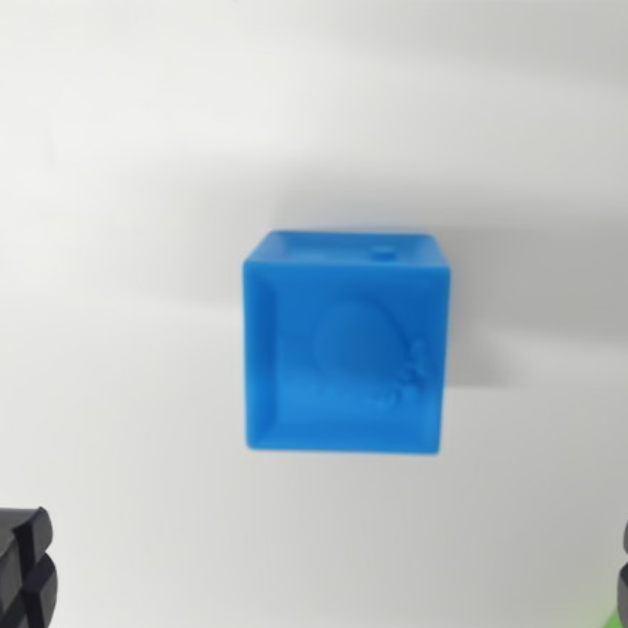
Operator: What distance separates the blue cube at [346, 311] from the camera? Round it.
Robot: Estimated at 0.19 metres.
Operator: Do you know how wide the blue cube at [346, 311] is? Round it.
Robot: It measures about 0.05 metres.
